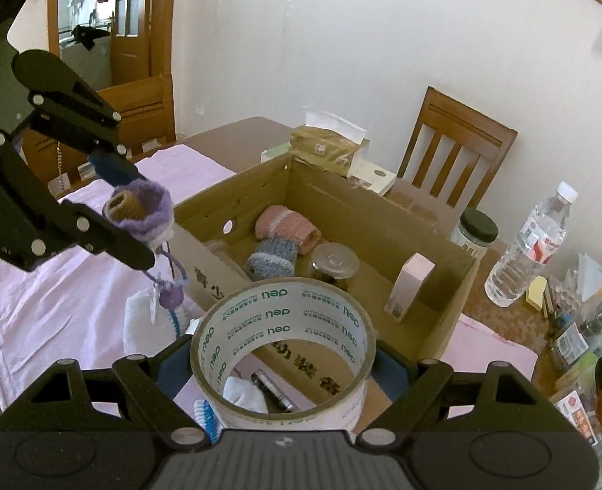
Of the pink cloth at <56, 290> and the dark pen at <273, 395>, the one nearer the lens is the dark pen.
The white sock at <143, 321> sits twenty-eight centimetres from the camera.
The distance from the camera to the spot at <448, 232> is fifty-eight centimetres.
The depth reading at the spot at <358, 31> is one hundred sixteen centimetres.
